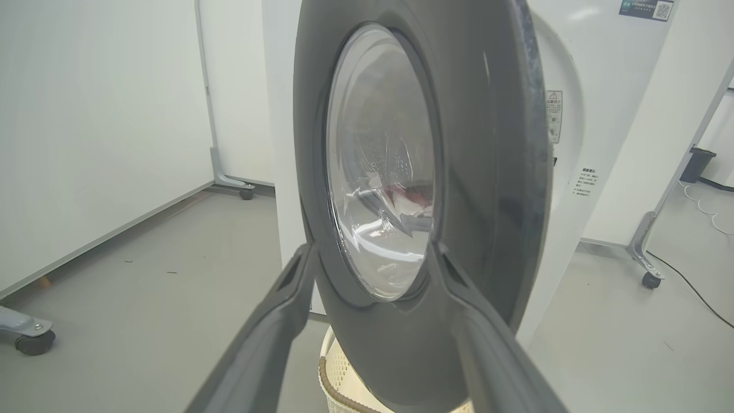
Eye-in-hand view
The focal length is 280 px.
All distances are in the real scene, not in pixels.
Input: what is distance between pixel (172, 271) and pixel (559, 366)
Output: About 97.7 centimeters.
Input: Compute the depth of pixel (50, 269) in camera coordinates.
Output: About 65.0 centimeters.
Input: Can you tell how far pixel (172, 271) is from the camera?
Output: About 76.5 centimeters.
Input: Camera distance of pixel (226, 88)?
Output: About 100.5 centimeters.
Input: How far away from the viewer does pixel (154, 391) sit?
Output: About 47.5 centimeters.
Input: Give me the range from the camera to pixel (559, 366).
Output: About 59.0 centimeters.
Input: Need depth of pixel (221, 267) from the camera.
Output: About 79.3 centimeters.
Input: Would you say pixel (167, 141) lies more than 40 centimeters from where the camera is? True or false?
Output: True.
